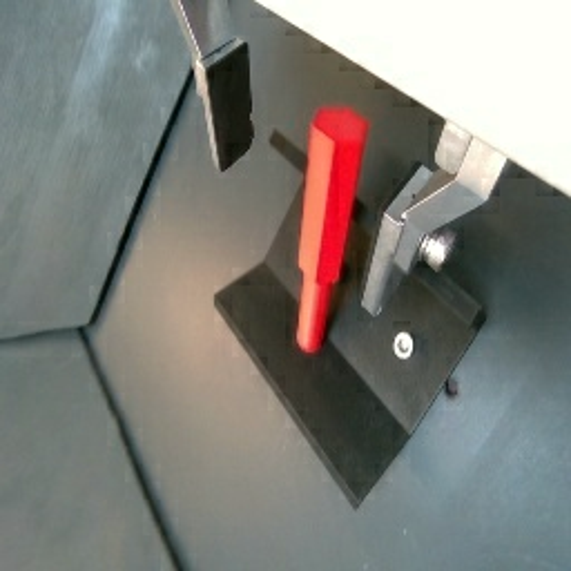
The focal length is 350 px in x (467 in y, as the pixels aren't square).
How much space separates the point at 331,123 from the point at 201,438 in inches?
7.92

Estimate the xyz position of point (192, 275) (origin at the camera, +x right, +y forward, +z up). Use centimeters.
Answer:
(-7.0, 28.2, 0.6)

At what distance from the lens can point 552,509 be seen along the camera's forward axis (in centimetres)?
14.9

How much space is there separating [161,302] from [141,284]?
0.032m

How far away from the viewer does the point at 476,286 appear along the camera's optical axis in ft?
0.564

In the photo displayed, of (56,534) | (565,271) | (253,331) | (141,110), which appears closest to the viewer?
(565,271)

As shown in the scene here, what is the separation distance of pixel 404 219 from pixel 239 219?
0.570 feet

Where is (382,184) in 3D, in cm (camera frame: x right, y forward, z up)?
(6.0, 20.3, 4.4)

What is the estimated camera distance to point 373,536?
0.616 ft

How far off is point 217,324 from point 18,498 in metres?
0.192

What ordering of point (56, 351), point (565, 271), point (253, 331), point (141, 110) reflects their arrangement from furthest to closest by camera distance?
1. point (56, 351)
2. point (141, 110)
3. point (253, 331)
4. point (565, 271)

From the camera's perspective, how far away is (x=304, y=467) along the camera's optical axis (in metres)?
0.213

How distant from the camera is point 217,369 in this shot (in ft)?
0.848

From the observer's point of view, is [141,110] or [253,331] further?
[141,110]

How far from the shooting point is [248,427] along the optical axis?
239 millimetres

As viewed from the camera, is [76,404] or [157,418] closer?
[157,418]

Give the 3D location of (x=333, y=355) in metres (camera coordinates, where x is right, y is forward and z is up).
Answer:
(0.031, 0.198, -0.030)

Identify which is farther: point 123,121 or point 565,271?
point 123,121

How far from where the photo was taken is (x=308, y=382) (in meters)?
0.187

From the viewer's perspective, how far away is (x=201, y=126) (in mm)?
292

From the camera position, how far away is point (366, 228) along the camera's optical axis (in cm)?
15.5

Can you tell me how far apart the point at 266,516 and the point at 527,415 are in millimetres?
155

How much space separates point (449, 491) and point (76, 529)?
26.6cm
